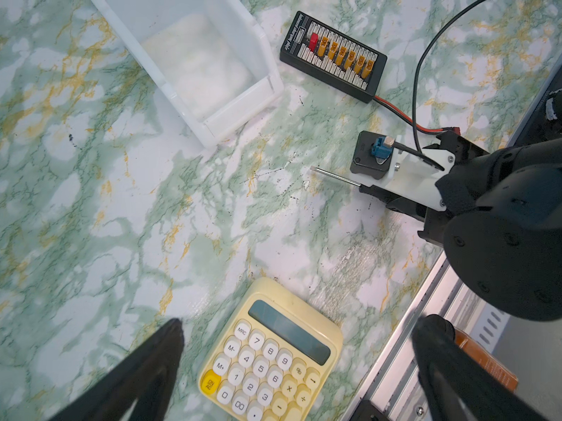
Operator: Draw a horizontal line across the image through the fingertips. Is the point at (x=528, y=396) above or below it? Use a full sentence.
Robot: In the image, the point at (x=528, y=396) is below the fingertips.
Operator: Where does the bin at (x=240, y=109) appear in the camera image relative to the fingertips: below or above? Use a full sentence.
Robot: The bin at (x=240, y=109) appears above the fingertips in the camera image.
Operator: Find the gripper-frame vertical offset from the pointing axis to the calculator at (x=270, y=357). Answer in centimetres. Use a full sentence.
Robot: The gripper's vertical error to the calculator at (x=270, y=357), expressed in its own frame, is 17.5 centimetres down.
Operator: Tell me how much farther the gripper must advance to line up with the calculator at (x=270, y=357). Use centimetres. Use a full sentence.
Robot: The forward offset of the calculator at (x=270, y=357) from the gripper's fingertips along the gripper's pointing direction is 9.5 centimetres.
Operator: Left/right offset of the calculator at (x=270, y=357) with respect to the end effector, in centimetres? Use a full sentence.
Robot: The lateral shift required before the jaws line up with the calculator at (x=270, y=357) is 2.5 centimetres left.
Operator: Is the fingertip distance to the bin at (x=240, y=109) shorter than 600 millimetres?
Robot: yes
